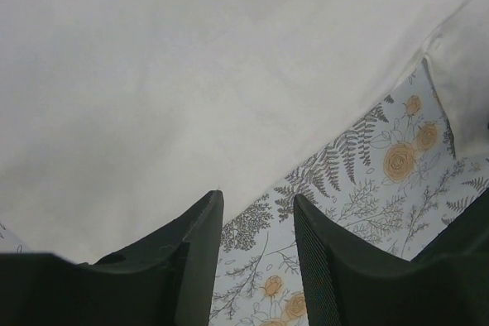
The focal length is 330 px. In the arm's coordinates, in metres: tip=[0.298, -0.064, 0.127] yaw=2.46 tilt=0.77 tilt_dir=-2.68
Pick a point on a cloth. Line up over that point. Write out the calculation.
Cloth: pixel (164, 80)
Spot straight below the gripper: (203, 156)
Error right in the image: about -0.027 m
Error up in the image: about 0.057 m
Image right, in the arm's axes = (cos(yaw), sin(yaw)) = (cos(2.46), sin(2.46)) = (-0.777, 0.630)
Image up, in the arm's axes = (-sin(yaw), cos(yaw)) = (-0.630, -0.777)
Move = error right * image right + error up * image up = -0.027 * (-0.777, 0.630) + 0.057 * (-0.630, -0.777) = (-0.015, -0.061) m
Target = tip + move = (0.298, -0.064) + (-0.015, -0.061) = (0.283, -0.125) m
Distance to move = sqrt((-0.015)^2 + (-0.061)^2) = 0.063 m
Lined up before the move (within 0.02 m)? 0.063 >= 0.02, so no
